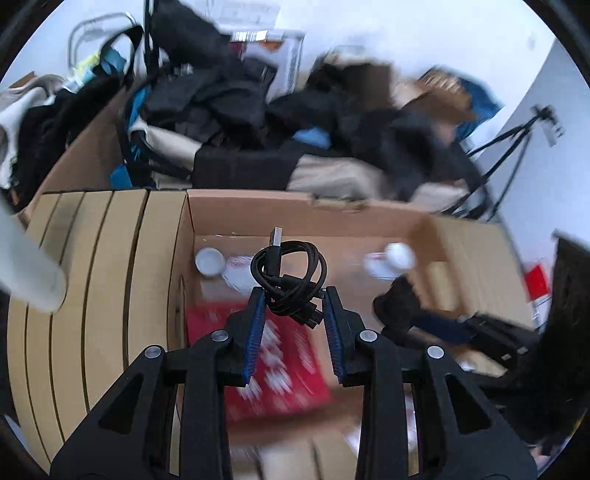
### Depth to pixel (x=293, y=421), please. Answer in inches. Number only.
6.4

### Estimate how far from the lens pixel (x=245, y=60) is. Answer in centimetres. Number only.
46.9

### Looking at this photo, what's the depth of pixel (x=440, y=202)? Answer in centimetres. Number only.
44.7

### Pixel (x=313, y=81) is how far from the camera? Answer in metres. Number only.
0.566

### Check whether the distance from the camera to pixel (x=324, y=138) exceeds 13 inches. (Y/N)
Y

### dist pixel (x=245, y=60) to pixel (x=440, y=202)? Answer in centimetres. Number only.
61.9

